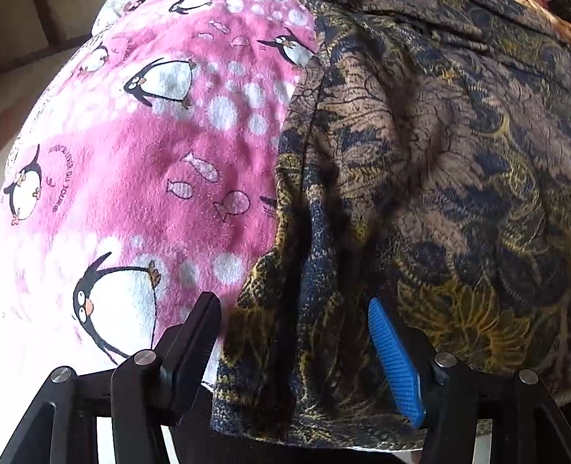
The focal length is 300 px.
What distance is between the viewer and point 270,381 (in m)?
0.111

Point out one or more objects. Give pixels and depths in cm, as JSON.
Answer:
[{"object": "pink penguin-print blanket", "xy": [140, 142], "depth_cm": 14.8}]

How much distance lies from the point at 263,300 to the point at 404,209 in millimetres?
97

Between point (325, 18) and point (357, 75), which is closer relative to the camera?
point (357, 75)

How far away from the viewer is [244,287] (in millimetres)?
122

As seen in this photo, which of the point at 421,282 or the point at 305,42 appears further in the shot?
the point at 305,42

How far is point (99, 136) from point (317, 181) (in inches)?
5.18

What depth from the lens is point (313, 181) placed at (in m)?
0.145

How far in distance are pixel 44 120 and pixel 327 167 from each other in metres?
0.220

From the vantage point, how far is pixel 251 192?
15.6 cm

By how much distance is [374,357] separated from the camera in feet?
0.413

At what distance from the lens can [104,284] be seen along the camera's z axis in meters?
0.119

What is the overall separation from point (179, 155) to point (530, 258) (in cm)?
23.6

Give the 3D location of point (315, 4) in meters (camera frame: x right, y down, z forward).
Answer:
(0.027, -0.213, 0.224)

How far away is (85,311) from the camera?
0.115 m

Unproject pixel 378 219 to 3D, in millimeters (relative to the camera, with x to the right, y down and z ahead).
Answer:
(48, -6, 151)

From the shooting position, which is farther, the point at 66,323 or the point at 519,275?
the point at 519,275

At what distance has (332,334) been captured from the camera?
0.119m
